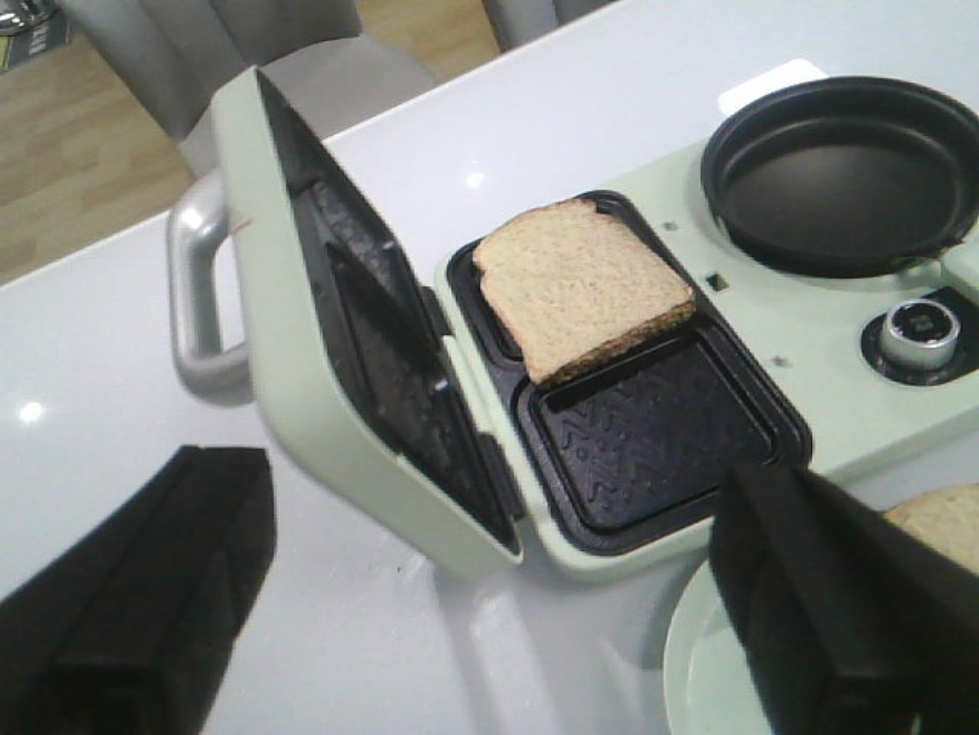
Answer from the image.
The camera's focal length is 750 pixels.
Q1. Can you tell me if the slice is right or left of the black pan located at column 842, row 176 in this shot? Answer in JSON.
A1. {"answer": "left"}

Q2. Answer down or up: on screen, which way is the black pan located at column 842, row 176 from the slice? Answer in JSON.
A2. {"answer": "up"}

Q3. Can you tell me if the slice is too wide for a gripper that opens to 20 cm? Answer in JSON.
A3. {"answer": false}

